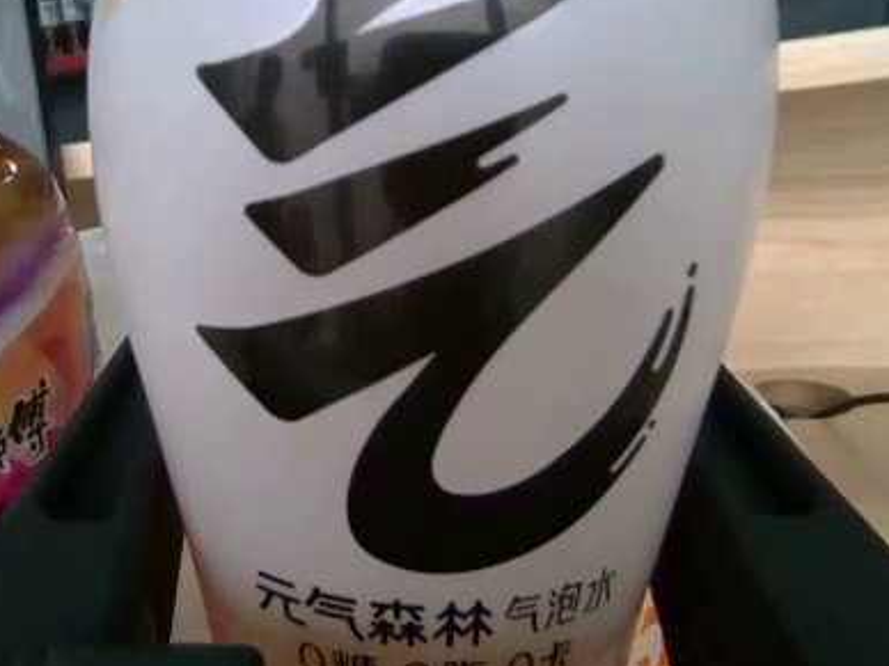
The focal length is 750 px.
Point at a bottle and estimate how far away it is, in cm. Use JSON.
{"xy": [434, 255], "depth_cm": 6.0}
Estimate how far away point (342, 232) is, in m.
0.060
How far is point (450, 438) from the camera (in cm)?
6.8
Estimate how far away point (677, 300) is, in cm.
6.6
